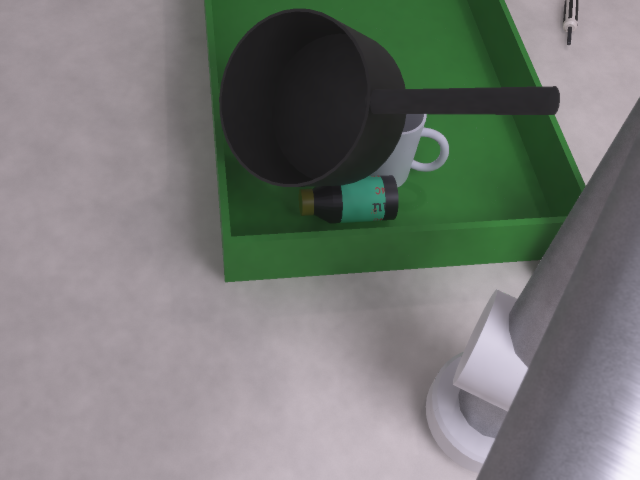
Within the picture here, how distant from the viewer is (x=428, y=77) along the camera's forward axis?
0.948 metres

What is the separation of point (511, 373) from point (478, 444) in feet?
0.410

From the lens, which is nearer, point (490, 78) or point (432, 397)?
point (432, 397)

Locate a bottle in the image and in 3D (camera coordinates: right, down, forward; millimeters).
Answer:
(352,201), at (35, -42, 760)

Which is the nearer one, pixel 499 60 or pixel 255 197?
pixel 255 197

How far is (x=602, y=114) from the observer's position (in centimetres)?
94.5

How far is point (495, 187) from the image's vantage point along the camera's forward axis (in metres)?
0.850

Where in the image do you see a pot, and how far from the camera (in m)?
[320, 101], 0.758 m

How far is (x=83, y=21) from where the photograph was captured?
0.948 metres

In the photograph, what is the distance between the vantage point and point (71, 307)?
71.0cm

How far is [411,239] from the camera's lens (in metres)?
0.723

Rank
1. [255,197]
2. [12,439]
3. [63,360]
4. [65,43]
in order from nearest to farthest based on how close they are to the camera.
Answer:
1. [12,439]
2. [63,360]
3. [255,197]
4. [65,43]

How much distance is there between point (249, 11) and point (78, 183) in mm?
367

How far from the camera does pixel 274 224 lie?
788 millimetres

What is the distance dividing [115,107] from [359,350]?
433mm

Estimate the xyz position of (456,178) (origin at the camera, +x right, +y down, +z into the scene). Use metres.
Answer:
(0.167, -0.075, 0.852)

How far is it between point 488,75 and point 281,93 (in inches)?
13.21

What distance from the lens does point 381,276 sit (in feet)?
2.515

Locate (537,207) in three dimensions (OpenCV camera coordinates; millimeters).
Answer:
(262, -39, 839)
